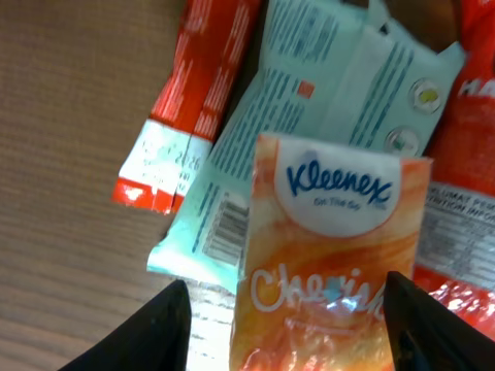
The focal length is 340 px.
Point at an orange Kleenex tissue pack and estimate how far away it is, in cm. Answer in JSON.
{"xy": [338, 195], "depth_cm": 9.2}
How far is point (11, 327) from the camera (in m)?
0.143
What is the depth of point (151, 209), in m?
0.135
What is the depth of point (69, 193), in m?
0.143
